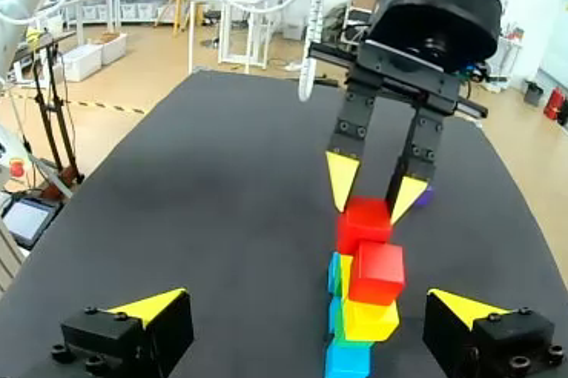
Input: Before I pick it up, is the red cube at pixel (x=376, y=268) wider than 2 cm?
Output: yes
Input: Work out how far the red cube at pixel (x=376, y=268) is from the camera's viewpoint. Give it in centimetres.
Output: 19.2 cm
